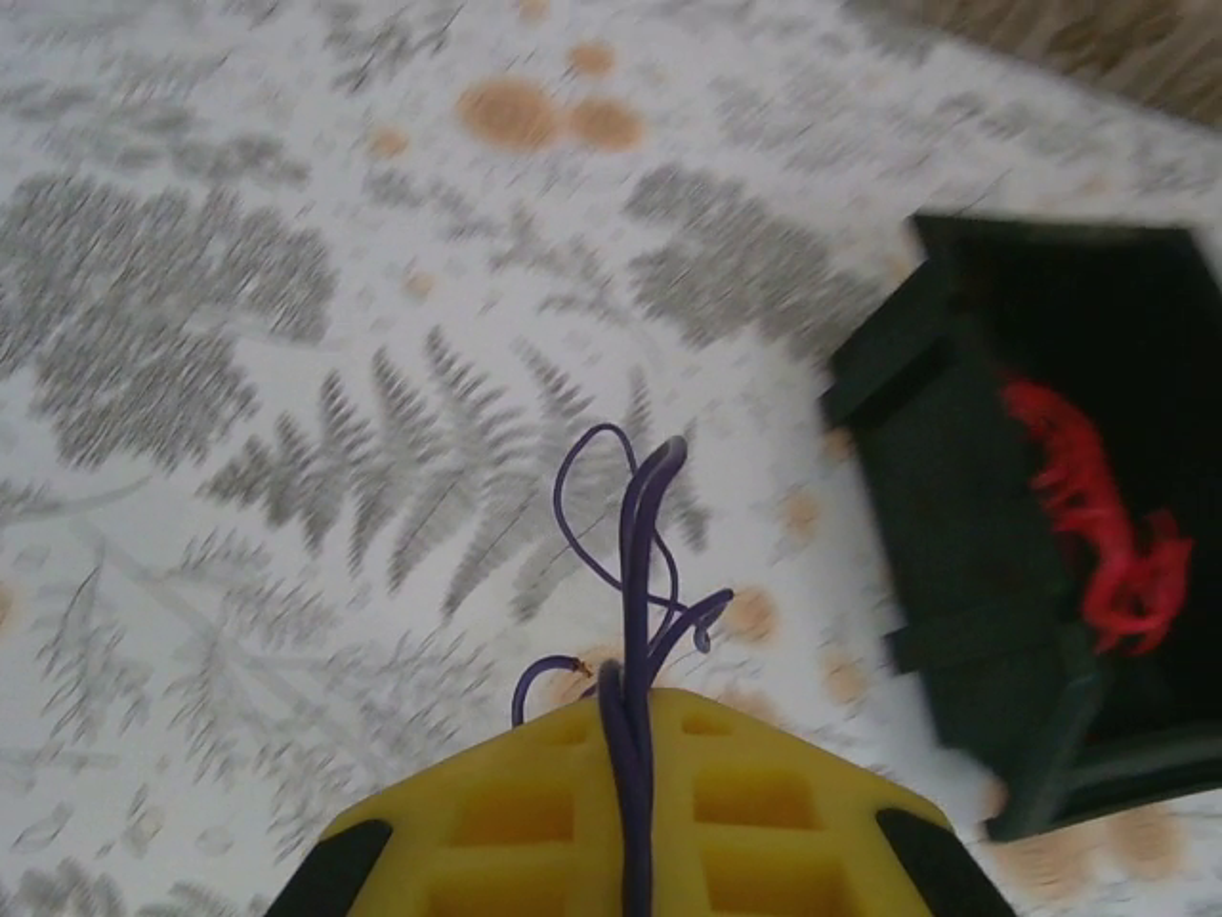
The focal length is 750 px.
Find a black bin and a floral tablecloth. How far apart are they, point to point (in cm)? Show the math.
Black bin: pixel (946, 554), depth ~ 22.9 cm
Floral tablecloth: pixel (287, 383), depth ~ 23.9 cm
Difference across the image ~ 21.5 cm
Depth difference = 23.9 - 22.9 = 1.0 cm
Straight-line distance = sqrt(difference across the image**2 + depth difference**2) = sqrt(21.5**2 + 1.0**2) = 21.5 cm
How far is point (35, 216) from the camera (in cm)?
24.0
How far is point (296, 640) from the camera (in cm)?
21.0
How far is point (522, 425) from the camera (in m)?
0.253
